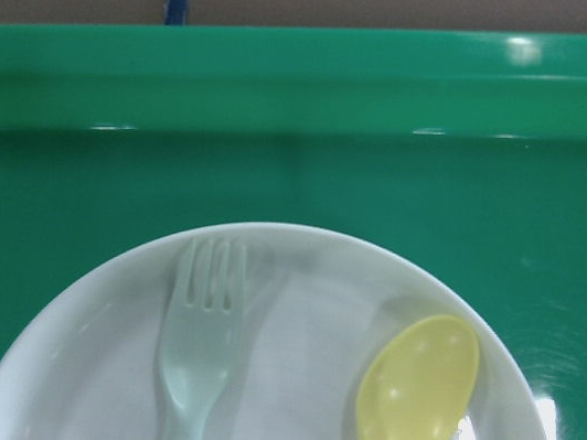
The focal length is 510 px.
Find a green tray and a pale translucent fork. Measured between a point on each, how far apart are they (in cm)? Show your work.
Green tray: at (469, 153), depth ≈ 17.7 cm
Pale translucent fork: at (202, 330), depth ≈ 17.0 cm
Offset across the image ≈ 10.9 cm
Depth offset = 17.7 - 17.0 = 0.7 cm
Total distance = √(offset across the image² + depth offset²) = √(10.9² + 0.7²) = 10.9 cm
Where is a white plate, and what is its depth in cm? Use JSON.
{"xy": [67, 425], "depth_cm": 17.2}
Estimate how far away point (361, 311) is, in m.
0.172
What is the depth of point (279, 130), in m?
0.175
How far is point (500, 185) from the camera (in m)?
0.178
